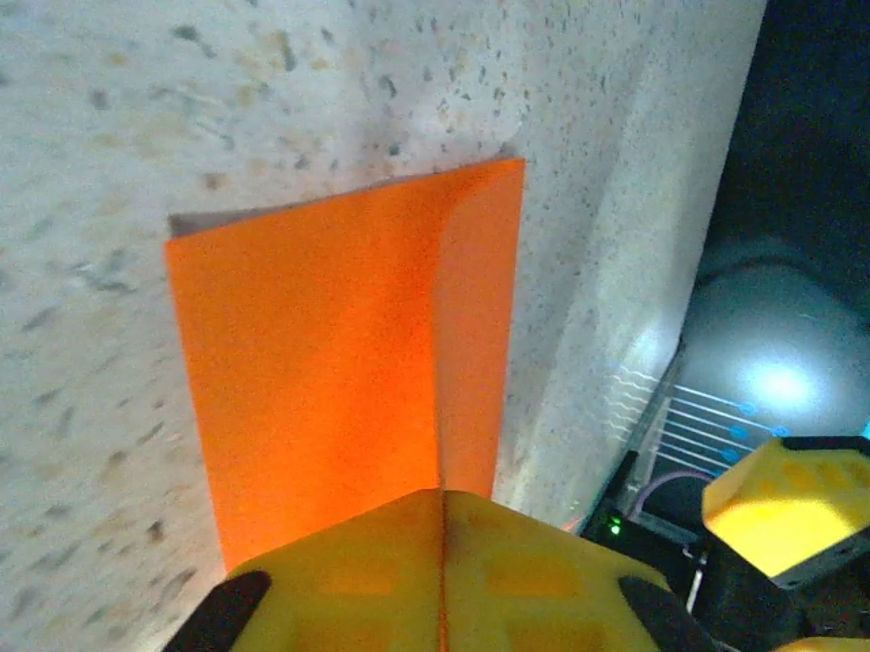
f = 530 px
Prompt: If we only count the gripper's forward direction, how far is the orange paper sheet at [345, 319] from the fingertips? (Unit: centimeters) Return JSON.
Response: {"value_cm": 1.7}

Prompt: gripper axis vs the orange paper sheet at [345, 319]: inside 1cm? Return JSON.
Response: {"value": false}

